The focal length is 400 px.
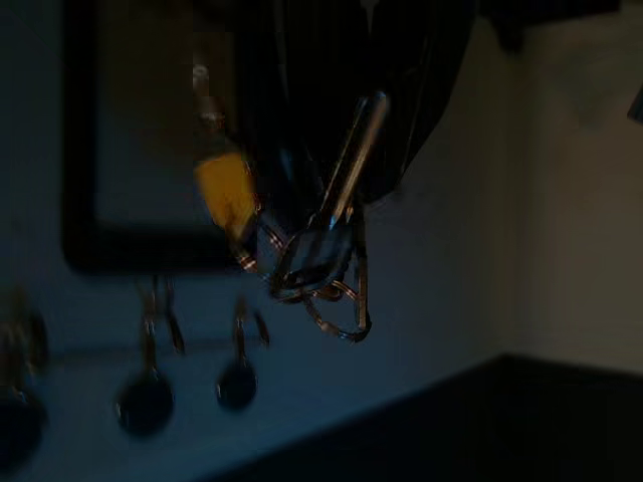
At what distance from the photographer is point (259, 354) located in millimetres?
225

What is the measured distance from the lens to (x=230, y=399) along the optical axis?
0.21 metres
